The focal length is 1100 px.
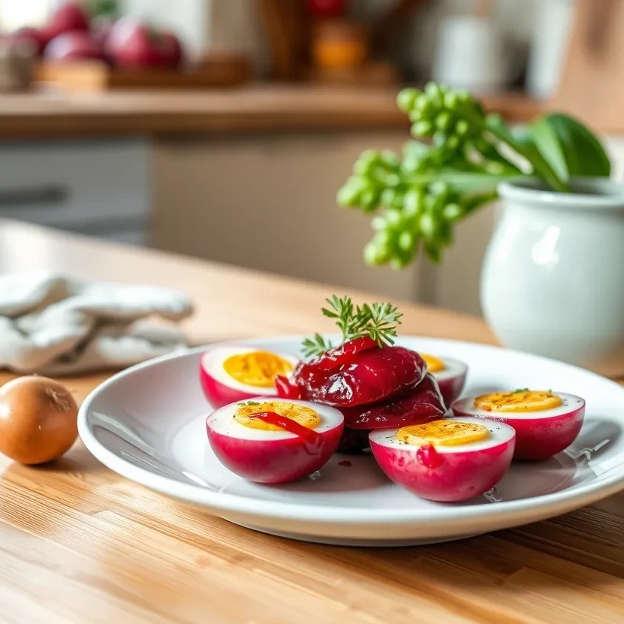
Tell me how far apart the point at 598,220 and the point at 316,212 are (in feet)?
6.61

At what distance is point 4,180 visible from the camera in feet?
7.36

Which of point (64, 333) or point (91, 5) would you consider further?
point (91, 5)

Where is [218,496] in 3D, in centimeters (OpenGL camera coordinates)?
(-4, -8, -48)

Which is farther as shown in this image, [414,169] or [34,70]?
[34,70]

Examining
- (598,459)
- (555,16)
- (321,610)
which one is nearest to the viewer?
(321,610)

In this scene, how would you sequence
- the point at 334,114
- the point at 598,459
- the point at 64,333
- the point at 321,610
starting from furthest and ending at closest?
the point at 334,114 > the point at 64,333 > the point at 598,459 > the point at 321,610

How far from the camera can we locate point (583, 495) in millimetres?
479

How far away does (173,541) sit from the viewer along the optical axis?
54 centimetres

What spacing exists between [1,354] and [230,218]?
5.97ft

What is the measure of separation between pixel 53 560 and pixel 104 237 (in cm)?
196

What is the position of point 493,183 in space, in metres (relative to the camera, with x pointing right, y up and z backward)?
(0.15, 0.10, -0.90)

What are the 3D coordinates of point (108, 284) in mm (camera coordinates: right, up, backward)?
(-175, 23, -943)

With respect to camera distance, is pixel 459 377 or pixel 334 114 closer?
pixel 459 377

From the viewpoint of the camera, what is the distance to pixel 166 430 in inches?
25.4

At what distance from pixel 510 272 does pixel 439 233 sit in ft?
0.26

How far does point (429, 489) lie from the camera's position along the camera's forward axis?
1.70ft

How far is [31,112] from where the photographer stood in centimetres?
223

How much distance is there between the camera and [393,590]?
19.2 inches

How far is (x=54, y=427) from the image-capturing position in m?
0.63

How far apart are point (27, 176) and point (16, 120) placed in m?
0.13

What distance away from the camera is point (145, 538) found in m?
0.54

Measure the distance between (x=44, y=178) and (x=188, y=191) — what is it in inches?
14.2
